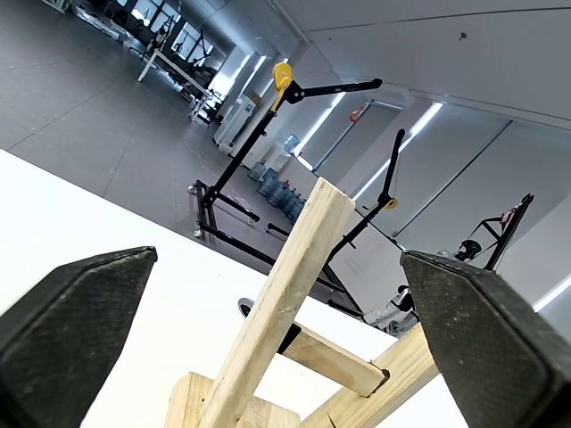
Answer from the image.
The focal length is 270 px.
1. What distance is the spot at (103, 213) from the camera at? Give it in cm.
37.7
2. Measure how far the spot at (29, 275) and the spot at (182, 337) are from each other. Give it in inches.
6.0
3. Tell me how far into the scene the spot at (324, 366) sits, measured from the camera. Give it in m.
0.200
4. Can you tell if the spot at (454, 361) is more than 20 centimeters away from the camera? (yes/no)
no
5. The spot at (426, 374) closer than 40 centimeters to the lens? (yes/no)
yes
